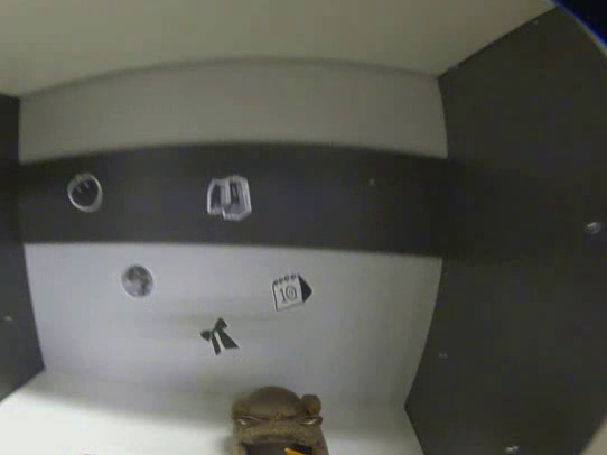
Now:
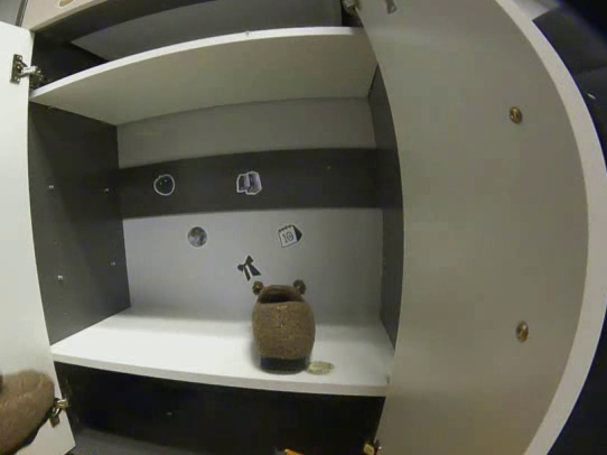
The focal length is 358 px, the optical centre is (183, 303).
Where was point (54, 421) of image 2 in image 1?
out of view
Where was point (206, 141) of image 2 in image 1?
[159, 121]
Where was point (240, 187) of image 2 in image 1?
[213, 205]
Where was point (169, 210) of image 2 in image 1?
[94, 234]
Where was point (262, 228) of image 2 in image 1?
[247, 275]
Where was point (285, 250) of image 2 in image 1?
[282, 314]
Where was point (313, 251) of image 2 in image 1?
[328, 320]
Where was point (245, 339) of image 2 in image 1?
out of view
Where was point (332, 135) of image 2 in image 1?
[378, 126]
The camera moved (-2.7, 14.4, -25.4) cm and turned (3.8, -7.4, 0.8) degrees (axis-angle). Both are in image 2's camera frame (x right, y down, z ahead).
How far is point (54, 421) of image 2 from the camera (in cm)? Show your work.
Same point in image 1: out of view, so can't triangulate
Depth by eye ~ 50.6 cm
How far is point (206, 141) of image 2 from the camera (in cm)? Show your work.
Same point in image 1: (159, 121)
Lens distortion: too large to triangulate
Depth by eye ~ 61.4 cm
